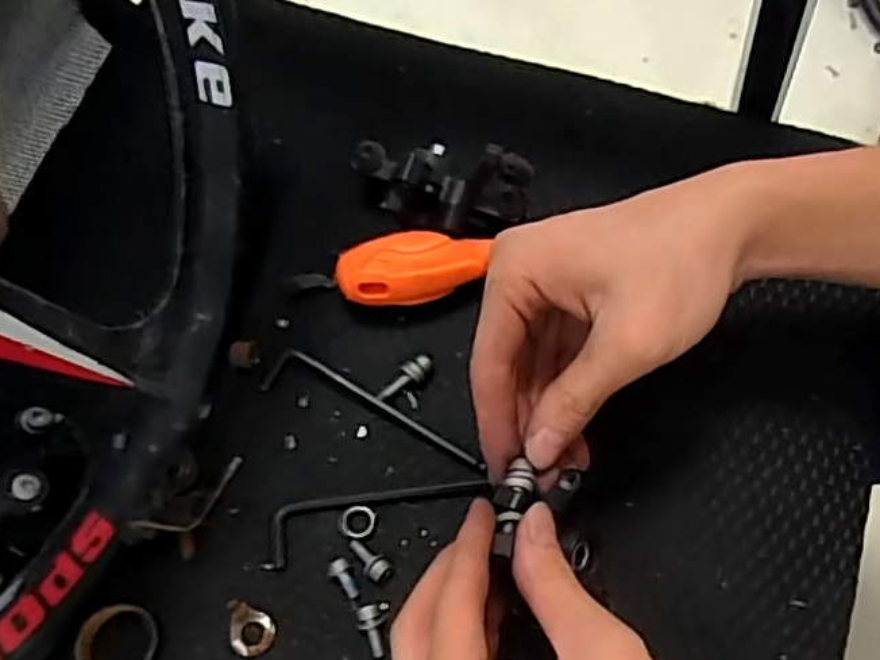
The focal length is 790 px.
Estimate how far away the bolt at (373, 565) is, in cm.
34.5
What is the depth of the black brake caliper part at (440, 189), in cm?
37.5
